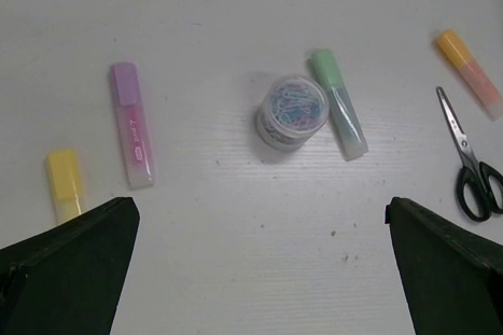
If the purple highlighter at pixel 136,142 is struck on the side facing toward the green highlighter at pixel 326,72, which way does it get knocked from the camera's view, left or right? Left.
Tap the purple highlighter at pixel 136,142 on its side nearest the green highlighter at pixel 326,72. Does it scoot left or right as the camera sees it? Left.
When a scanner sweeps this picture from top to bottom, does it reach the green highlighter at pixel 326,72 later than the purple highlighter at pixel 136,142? No.
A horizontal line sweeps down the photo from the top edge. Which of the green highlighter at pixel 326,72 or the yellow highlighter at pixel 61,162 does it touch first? The green highlighter.
